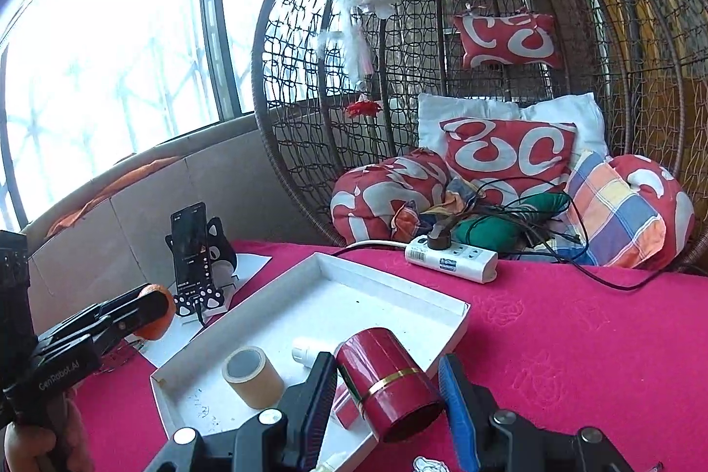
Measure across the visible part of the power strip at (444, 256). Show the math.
Physical size ≈ 13.4 cm
Edge pixels: (405, 247), (495, 269)
Size in pixels = √((495 − 405)² + (269 − 247)²) = 93 px
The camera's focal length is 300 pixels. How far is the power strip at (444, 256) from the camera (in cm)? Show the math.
Distance = focal length × physical size / size in pixels = 300 × 13.4 / 93 = 43.2 cm
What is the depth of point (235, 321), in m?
0.366
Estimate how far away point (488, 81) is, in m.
0.800
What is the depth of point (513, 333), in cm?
31.2
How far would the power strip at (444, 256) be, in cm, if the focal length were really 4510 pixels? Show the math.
Distance = focal length × physical size / size in pixels = 4510 × 13.4 / 93 = 649.8 cm
